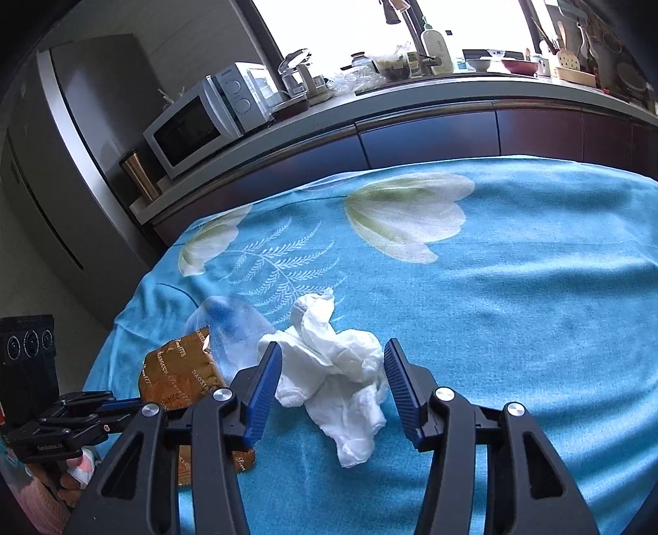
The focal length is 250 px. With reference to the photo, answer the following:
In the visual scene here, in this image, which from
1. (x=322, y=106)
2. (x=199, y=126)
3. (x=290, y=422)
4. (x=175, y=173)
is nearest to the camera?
(x=290, y=422)

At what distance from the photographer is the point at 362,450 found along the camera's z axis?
0.311 ft

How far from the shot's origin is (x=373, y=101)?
423mm

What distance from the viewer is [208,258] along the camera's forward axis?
323mm

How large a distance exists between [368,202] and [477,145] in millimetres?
437

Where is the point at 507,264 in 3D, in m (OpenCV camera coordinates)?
(0.122, -0.014, 0.144)

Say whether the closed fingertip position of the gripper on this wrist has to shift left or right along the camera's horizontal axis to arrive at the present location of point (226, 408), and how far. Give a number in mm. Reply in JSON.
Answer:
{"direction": "left", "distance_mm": 36}

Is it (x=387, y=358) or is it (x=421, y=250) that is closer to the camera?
(x=387, y=358)

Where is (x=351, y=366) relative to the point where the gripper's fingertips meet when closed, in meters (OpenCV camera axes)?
(0.009, 0.004, -0.008)

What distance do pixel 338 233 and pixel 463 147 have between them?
45.8cm

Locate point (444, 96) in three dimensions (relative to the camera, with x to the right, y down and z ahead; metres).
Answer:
(0.244, -0.405, 0.389)

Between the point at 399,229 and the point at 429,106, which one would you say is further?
the point at 429,106

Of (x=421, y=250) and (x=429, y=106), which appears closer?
(x=421, y=250)

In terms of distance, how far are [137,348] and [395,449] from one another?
0.31m

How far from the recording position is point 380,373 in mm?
119

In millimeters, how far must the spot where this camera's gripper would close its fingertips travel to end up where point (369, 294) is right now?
62

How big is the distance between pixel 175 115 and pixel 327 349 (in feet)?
2.95

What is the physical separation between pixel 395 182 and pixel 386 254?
99mm

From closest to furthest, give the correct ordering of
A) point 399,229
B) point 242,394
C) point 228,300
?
point 242,394 → point 399,229 → point 228,300

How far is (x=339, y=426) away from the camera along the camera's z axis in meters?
0.11

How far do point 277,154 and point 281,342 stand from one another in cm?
52.2

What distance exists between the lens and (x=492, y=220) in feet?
0.57

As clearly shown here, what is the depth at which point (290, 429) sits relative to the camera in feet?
0.42

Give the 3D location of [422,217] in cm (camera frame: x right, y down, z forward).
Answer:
(8.2, -6.1, 21.0)

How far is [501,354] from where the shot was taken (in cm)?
11.1

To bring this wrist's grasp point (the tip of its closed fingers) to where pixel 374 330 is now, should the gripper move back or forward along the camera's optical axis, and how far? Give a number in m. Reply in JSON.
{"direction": "forward", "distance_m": 0.026}

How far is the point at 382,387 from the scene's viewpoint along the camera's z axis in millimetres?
118
